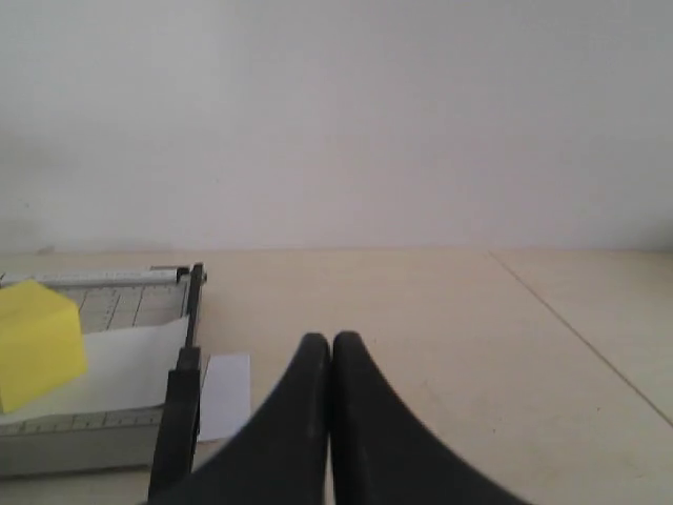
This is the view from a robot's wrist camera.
(1) Distance of the point at (x=113, y=401) from camera < 260mm?
Solution: No
(2) Distance of the point at (x=339, y=40) from camera < 900mm?
Solution: Yes
(3) Distance of the point at (x=16, y=92) from camera < 200mm?
Solution: No
